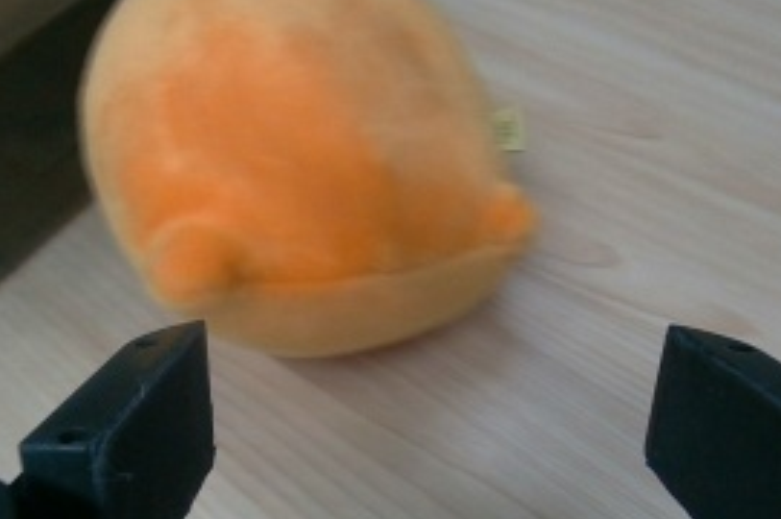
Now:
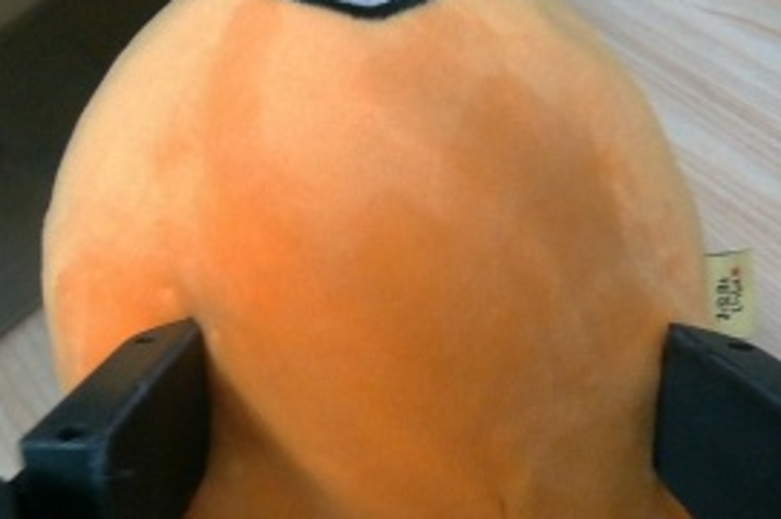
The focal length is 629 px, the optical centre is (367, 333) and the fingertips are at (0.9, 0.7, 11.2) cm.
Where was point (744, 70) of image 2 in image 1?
[530, 30]
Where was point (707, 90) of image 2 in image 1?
[506, 44]
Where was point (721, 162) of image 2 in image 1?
[522, 86]
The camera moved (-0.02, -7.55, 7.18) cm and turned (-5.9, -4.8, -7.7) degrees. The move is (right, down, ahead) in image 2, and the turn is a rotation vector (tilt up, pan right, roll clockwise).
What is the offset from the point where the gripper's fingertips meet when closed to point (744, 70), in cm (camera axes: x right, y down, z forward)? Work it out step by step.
In image 1: (530, 30)
Lens distortion: small
Corrected for the turn = (530, 30) rotated by (5.9, 4.8, 7.7) degrees = (646, -34)
Parallax in y = -34 - 70 = -104 px
Pixels from centre = -34 - 333 = -367 px
Depth = (focal length * move down - pixels from centre * move ahead) / parallax = (629 * (-7.55) - (-367) * 7.18) / (-104) = (-4748.95 - (-2635.06)) / (-104) = -2113.89 / (-104) = 20.3 cm
Right of the camera ≈ 12.3 cm
Down from the camera ≈ -8.6 cm
From the fingertips = (right, down, depth) - fingertips = (12.3, -8.6, 20.3) - (0.9, 0.7, 11.2) = (11.4, -9.3, 9.1) cm
Between the fingers? no
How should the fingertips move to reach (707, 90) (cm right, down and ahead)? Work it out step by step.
In image 1: (506, 44)
Lens distortion: small
Corrected for the turn = (506, 44) rotated by (5.9, 4.8, 7.7) degrees = (617, -20)
Parallax in y = -20 - 90 = -110 px
Pixels from centre = -20 - 333 = -353 px
Depth = (focal length * move down - pixels from centre * move ahead) / parallax = (629 * (-7.55) - (-353) * 7.18) / (-110) = (-4748.95 - (-2534.54)) / (-110) = -2214.41 / (-110) = 20.1 cm
Right of the camera = (x - centre x) * depth / focal length = (707 - 367) * 20.1 / 629 = 10.9 cm
Down from the camera = (y - centre y) * depth / focal length = (90 - 333) * 20.1 / 629 = -7.8 cm
From the fingertips = (right, down, depth) - fingertips = (10.9, -7.8, 20.1) - (0.9, 0.7, 11.2) = (10.0, -8.5, 8.9) cm
Between the fingers? no
